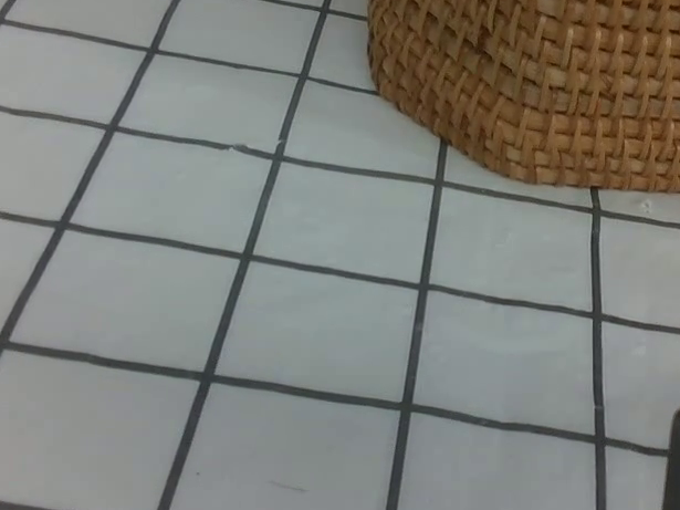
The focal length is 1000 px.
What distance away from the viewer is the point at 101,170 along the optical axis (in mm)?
278

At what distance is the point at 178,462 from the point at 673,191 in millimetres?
166

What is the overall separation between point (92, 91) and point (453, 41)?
0.107 meters

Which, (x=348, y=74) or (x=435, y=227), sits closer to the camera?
(x=435, y=227)

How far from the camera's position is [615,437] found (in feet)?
0.768

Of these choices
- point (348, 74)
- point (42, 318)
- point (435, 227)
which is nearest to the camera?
point (42, 318)

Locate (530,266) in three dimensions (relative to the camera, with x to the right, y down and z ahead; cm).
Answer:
(5.2, 0.3, 26.9)

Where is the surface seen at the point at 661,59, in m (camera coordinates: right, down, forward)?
(0.085, -0.052, 0.257)

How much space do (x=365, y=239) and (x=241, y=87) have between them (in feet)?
0.233

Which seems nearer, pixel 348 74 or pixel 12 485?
pixel 12 485

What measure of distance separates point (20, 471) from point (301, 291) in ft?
0.252

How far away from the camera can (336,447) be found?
8.89 inches

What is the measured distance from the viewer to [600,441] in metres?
0.233

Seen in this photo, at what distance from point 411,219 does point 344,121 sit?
0.044 metres

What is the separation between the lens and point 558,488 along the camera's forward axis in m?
0.224

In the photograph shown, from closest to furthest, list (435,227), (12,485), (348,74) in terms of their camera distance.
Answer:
(12,485) < (435,227) < (348,74)

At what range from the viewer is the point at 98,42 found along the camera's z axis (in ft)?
1.036

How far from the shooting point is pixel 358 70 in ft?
1.051

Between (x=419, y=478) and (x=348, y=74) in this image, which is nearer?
(x=419, y=478)

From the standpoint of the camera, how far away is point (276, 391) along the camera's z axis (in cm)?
23.5

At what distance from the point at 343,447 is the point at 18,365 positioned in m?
0.075

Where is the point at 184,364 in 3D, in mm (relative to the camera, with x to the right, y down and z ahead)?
(-36, 25, 238)

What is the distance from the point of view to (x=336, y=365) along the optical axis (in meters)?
0.241
